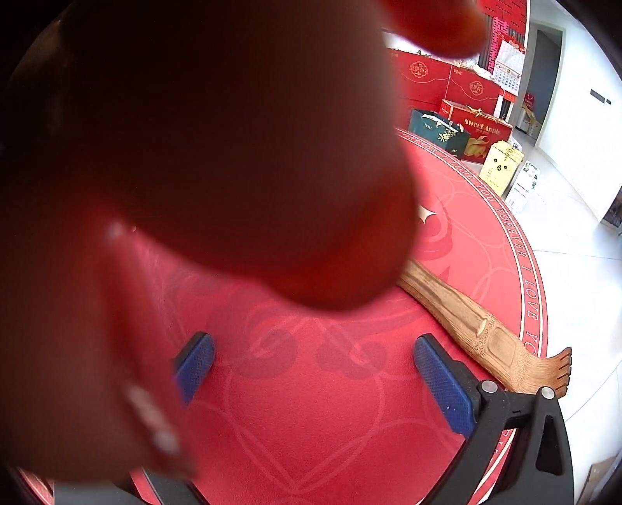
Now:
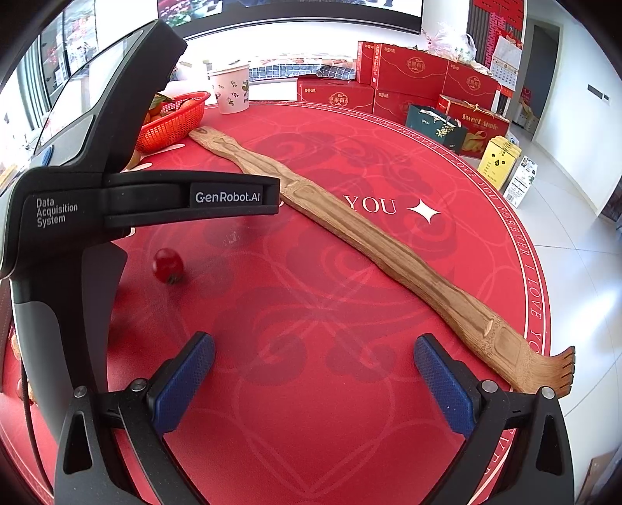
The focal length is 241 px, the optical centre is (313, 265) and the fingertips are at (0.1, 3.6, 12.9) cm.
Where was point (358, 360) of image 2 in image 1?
[348, 357]
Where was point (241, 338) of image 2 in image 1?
[233, 332]
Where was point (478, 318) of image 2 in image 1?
[472, 318]
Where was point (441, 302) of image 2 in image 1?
[433, 301]
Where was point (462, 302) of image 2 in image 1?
[454, 301]
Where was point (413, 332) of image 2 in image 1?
[405, 330]
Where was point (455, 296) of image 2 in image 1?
[448, 295]
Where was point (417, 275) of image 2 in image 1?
[410, 274]
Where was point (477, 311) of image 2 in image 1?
[471, 311]
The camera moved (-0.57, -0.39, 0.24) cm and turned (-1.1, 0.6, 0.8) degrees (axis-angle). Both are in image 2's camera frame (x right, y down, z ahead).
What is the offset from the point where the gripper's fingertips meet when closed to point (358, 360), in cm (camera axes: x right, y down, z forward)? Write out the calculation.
Same point in image 1: (348, 357)
Lens distortion: too large to triangulate
Estimated depth ≈ 11.0 cm
Right of the camera ≈ 2.2 cm
Down from the camera ≈ 4.6 cm
Offset = (right, down, depth) - fingertips = (2.2, 4.6, 11.0) - (0.1, 3.6, 12.9) = (2.1, 1.0, -1.9) cm
Between the fingers? maybe
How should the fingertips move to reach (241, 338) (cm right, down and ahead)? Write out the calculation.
Same point in image 1: (233, 332)
Lens distortion: small
Corrected for the turn = (233, 332) rotated by (1.1, -0.6, -0.8) degrees = (232, 328)
Disparity in y = 328 - 338 = -10 px
Pixels from centre = 328 - 265 = 63 px
Depth = (focal length · move down - pixels from centre · move ahead) / disparity = (241 · (-0.39) - 63 · 0.24) / (-10) = (-93.99 - 15.12) / (-10) = -109.11 / (-10) = 10.9 cm
Right of the camera ≈ -3.5 cm
Down from the camera ≈ 3.5 cm
Offset = (right, down, depth) - fingertips = (-3.5, 3.5, 10.9) - (0.1, 3.6, 12.9) = (-3.6, -0.1, -2.0) cm
Between the fingers? maybe
